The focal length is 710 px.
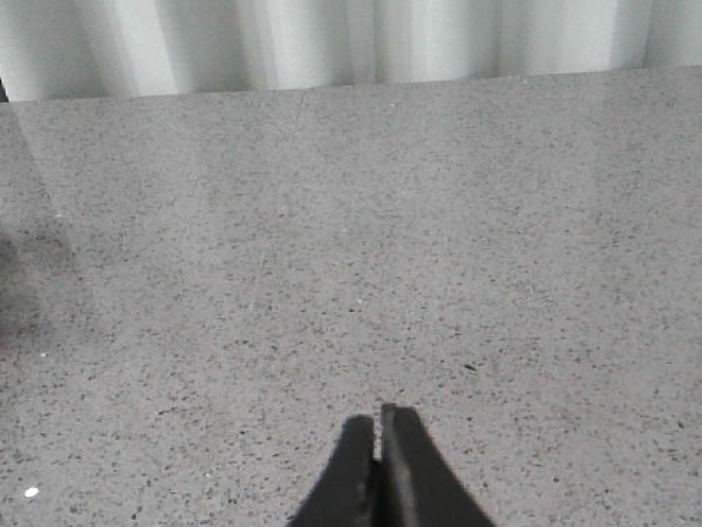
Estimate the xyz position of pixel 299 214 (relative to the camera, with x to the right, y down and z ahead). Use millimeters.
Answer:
(-35, -34, 488)

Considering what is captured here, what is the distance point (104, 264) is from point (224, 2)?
304mm

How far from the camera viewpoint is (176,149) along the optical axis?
1.887 feet

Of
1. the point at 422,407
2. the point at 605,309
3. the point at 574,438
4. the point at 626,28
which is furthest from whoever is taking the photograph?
the point at 626,28

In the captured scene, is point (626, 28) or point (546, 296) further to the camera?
point (626, 28)

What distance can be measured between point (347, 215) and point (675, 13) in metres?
0.38

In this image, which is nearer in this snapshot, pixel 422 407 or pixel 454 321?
pixel 422 407

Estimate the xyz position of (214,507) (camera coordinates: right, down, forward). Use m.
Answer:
(-0.059, 0.105, 0.309)

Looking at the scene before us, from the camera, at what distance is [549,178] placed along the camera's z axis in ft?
1.64

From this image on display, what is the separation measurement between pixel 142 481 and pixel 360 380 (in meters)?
0.11

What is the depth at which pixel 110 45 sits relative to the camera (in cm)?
66.4

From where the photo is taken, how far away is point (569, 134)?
21.54 inches

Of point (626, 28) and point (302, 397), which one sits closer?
point (302, 397)

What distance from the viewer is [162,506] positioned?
12.28 inches

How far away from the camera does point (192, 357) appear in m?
0.38

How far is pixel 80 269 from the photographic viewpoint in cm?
45.4

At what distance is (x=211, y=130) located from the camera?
0.60 m

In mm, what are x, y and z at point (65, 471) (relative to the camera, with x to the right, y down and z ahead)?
(-130, 95, 331)

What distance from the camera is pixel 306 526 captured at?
0.08 m

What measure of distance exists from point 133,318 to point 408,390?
0.17m

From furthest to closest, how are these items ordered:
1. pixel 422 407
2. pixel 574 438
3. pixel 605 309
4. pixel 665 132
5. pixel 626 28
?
pixel 626 28 > pixel 665 132 > pixel 605 309 > pixel 422 407 > pixel 574 438

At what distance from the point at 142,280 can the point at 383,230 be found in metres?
0.15

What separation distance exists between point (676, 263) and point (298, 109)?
33.9 cm
